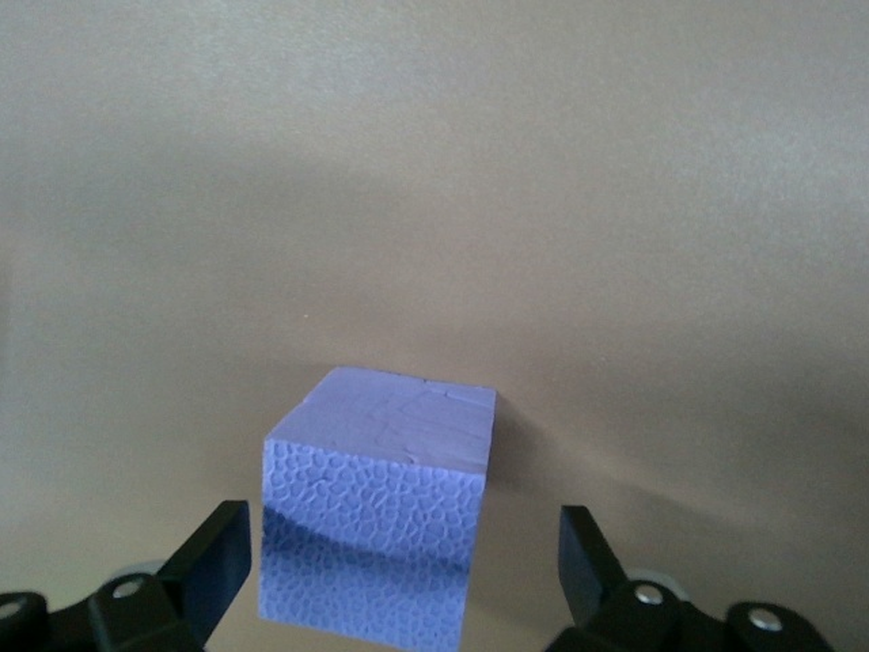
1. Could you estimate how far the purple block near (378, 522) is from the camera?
137 mm.
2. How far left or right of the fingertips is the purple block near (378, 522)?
5 mm left.
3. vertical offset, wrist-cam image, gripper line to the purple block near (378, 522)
15 mm up.
